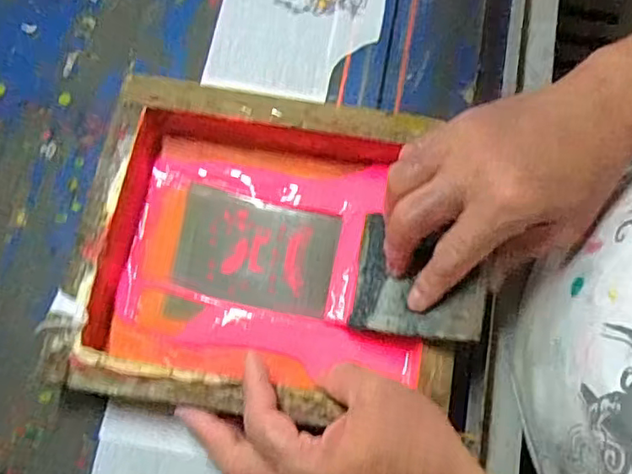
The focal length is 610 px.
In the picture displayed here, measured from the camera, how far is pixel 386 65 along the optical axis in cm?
50.9

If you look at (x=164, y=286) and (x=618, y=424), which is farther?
(x=164, y=286)

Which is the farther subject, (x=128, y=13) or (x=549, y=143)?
(x=128, y=13)

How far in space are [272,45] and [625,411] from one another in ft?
1.22

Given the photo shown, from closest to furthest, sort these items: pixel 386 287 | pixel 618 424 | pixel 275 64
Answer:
pixel 618 424 → pixel 386 287 → pixel 275 64

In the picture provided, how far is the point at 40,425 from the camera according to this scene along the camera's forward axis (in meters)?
0.43

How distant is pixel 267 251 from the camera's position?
0.46m

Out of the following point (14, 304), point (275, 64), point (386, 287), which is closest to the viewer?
point (386, 287)

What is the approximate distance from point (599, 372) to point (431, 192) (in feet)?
0.45

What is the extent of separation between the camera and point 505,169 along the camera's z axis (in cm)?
34.6

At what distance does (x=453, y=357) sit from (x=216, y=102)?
0.804 ft

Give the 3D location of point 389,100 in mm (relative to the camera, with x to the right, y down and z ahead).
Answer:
(60, -112, 499)

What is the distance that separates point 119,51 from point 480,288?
1.168 feet

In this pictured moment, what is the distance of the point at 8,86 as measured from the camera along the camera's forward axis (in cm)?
51.1

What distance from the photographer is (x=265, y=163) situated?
481 mm

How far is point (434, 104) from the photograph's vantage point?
1.650 ft

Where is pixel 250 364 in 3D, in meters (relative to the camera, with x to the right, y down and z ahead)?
(-0.040, 0.078, 0.374)

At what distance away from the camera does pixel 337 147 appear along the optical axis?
0.47 m

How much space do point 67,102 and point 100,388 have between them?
0.805ft

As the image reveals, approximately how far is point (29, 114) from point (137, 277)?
0.568 ft

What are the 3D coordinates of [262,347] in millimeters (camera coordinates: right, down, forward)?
(-38, 79, 437)

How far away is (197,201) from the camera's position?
1.546 ft
